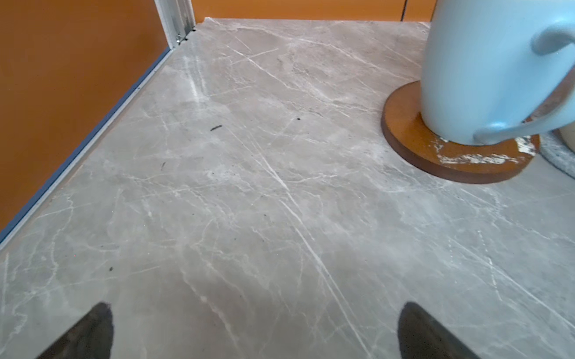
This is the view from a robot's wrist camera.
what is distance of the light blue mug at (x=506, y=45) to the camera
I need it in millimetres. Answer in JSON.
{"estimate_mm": 166}

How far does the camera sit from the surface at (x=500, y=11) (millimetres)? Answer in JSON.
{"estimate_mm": 158}

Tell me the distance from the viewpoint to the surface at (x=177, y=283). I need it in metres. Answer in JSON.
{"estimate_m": 0.186}

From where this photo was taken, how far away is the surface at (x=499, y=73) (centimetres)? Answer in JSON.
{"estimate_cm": 17.7}

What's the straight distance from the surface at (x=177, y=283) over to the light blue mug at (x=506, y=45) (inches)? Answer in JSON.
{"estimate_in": 8.9}

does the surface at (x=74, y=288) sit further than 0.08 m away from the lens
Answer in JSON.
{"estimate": true}

